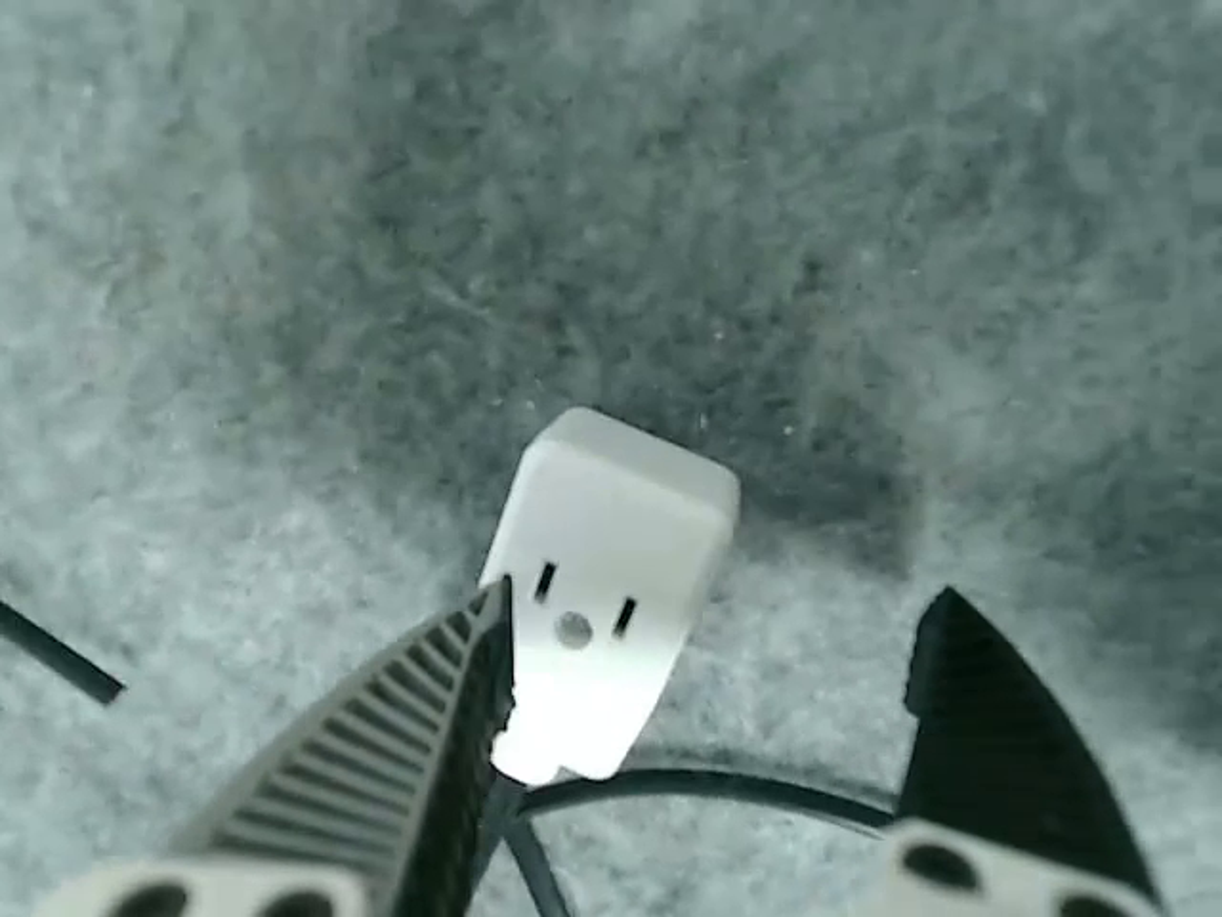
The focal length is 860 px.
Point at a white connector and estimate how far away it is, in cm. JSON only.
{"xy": [617, 524], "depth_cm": 11.5}
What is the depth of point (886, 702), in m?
0.142
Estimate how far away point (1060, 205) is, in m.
0.113
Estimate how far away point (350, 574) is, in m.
0.153
